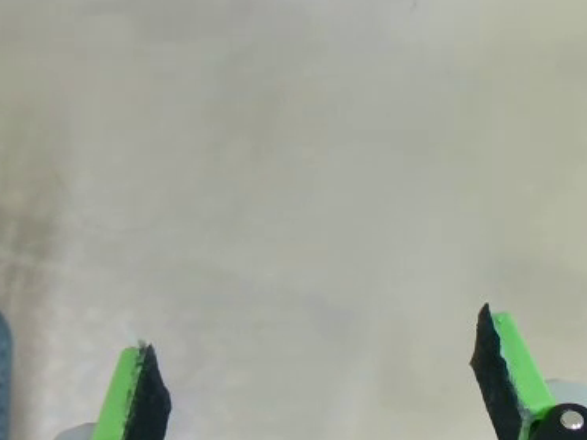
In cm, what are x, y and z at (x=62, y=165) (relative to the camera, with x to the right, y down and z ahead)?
(-10.7, -2.4, 25.0)

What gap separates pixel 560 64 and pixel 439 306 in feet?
0.435

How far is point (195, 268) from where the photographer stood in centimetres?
26.0

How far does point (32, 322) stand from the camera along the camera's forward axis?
26.1 cm

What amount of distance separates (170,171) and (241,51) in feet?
0.203

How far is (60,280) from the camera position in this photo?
0.259 m

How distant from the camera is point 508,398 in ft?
0.363

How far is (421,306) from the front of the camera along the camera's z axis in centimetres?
26.7

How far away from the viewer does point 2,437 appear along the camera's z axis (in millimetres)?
258

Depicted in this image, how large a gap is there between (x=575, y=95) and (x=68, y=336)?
274 mm

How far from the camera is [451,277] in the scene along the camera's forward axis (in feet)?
0.870

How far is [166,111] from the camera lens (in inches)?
9.79

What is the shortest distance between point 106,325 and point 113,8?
147 mm

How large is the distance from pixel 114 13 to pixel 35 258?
0.394 feet

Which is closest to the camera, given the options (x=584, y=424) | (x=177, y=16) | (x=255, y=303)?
(x=584, y=424)

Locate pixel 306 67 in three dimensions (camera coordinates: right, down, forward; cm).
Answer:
(0.5, -6.7, 24.8)

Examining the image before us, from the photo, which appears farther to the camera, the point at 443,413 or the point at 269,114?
the point at 443,413

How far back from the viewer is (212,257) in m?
0.259

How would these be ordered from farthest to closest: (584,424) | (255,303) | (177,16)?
(255,303) > (177,16) > (584,424)

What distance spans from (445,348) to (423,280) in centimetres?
3.8

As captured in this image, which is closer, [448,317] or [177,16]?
[177,16]

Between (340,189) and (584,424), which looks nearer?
(584,424)

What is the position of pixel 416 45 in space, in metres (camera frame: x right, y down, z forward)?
(0.055, -0.079, 0.248)
